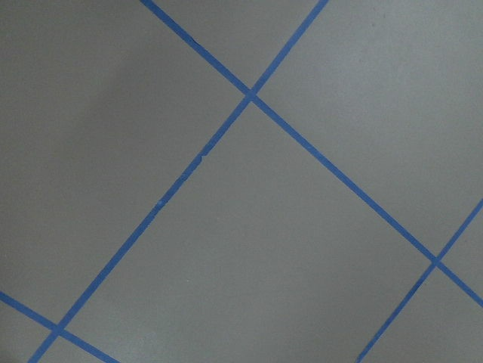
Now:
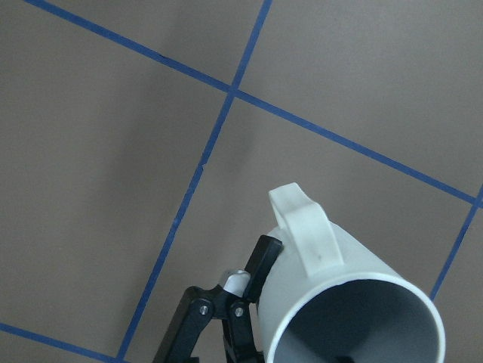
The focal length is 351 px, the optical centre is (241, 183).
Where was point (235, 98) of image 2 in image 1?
[251, 103]
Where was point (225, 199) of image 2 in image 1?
[214, 194]
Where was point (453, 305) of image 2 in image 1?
[391, 351]
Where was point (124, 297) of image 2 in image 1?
[85, 264]
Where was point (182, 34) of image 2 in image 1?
[219, 27]
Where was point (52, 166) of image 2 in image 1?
[53, 113]
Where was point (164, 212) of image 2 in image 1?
[151, 191]
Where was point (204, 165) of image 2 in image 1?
[203, 157]
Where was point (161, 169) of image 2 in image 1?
[161, 148]
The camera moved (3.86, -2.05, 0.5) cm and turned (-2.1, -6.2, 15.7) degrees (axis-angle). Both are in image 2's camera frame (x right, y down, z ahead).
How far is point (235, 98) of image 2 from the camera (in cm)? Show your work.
Same point in image 1: (251, 103)
Lens distortion: small
Without the rotation = (251, 103) rotated by (2.1, 6.2, -15.7) degrees = (265, 84)
Disparity in x = 265 - 235 = 30 px
Pixels from centre = 265 - 241 = 24 px
Depth = (focal length × move right - pixels from centre × move ahead) / disparity = (351 × 3.86 - 24 × 0.5) / 30 = (1354.86 - 12) / 30 = 1342.86 / 30 = 44.8 cm
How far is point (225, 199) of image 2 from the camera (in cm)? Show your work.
Same point in image 1: (214, 194)
Lens distortion: small
Without the rotation = (214, 194) rotated by (2.1, 6.2, -15.7) degrees = (254, 183)
Disparity in x = 254 - 225 = 29 px
Pixels from centre = 254 - 241 = 13 px
Depth = (focal length × move right - pixels from centre × move ahead) / disparity = (351 × 3.86 - 13 × 0.5) / 29 = (1354.86 - 6.5) / 29 = 1348.36 / 29 = 46.5 cm
